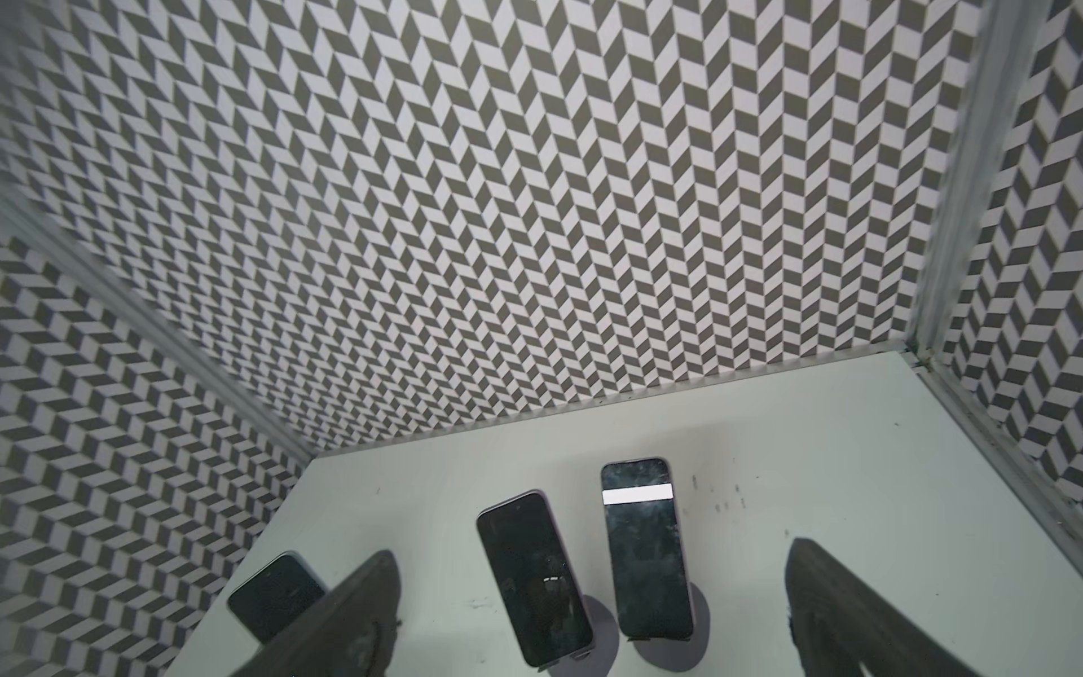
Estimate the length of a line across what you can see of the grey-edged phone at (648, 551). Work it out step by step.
Actual size: about 6.5 cm
Opposite edges: (611, 556), (681, 547)
Apparent size = sqrt((681 - 611)^2 + (556 - 547)^2) = 71 px
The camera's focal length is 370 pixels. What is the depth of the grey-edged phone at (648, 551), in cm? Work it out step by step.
Distance = focal length * actual size / apparent size = 370 * 6.5 / 71 = 33.9 cm
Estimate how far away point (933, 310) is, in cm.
49.2
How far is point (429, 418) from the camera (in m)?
0.732
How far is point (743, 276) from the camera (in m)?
0.511
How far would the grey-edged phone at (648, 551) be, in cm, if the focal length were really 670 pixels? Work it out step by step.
Distance = focal length * actual size / apparent size = 670 * 6.5 / 71 = 61.3 cm
